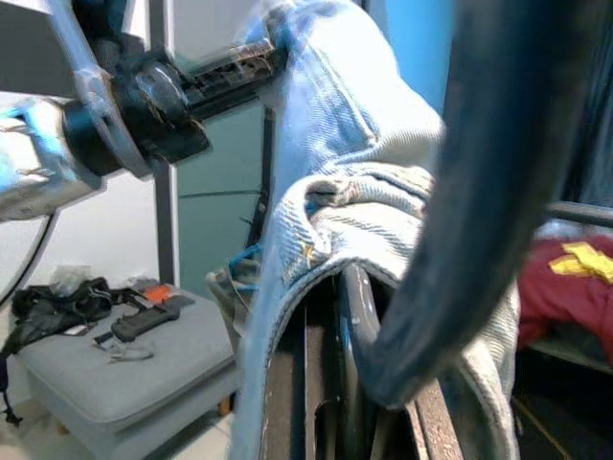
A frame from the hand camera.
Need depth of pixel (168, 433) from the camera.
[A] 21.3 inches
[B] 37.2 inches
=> B
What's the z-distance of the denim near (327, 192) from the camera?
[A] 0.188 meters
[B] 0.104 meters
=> B
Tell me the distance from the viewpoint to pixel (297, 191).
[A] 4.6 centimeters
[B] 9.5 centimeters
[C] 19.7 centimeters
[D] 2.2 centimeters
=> B
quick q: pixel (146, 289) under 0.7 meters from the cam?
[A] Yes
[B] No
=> B
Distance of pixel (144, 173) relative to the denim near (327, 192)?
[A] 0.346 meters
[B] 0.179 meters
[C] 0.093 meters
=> B
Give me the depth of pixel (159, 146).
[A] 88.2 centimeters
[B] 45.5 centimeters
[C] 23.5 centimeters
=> C
